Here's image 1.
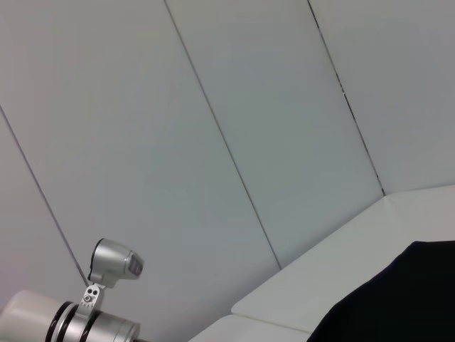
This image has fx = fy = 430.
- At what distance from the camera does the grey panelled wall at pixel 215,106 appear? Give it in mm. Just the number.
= 966
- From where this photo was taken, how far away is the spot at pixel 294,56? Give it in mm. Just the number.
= 1077
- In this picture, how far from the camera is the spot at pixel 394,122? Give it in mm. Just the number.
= 1073
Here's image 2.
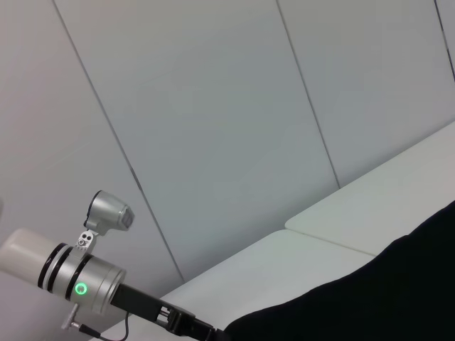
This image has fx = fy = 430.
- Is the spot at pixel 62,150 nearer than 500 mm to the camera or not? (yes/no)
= No
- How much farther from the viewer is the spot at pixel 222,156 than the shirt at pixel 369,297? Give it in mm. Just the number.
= 330
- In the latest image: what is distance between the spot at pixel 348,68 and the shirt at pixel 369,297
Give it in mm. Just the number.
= 560
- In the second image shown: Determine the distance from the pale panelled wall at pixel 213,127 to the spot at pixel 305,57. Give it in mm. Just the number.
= 243
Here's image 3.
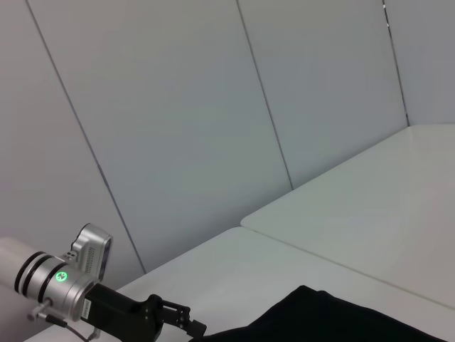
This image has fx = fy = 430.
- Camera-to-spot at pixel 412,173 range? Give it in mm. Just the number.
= 880
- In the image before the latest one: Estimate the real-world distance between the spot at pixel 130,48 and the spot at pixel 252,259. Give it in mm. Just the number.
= 428
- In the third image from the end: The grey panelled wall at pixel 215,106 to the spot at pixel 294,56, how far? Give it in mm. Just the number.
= 263
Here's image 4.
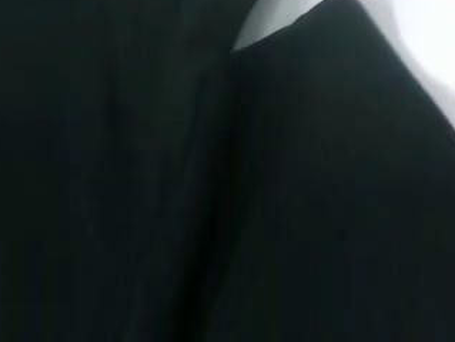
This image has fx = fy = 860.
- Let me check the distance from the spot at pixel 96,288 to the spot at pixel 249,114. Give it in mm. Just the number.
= 70
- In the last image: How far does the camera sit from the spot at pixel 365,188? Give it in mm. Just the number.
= 244
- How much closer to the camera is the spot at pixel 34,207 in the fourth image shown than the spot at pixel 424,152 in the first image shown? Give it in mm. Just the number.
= 767
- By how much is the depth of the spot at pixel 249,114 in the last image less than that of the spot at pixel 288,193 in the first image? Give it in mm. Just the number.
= 774
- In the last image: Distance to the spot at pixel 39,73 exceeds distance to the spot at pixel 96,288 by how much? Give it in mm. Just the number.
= 42
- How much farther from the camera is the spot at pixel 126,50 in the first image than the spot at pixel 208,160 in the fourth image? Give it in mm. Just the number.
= 617
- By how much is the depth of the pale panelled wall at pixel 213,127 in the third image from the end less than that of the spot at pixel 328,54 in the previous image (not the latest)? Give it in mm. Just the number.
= 193
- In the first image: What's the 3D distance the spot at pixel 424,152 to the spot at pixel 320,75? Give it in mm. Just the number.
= 315
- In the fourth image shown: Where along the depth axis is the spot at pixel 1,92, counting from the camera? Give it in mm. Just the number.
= 304
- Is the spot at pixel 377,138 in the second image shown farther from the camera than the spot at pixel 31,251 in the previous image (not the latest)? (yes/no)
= Yes
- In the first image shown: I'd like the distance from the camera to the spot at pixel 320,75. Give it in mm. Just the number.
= 1111
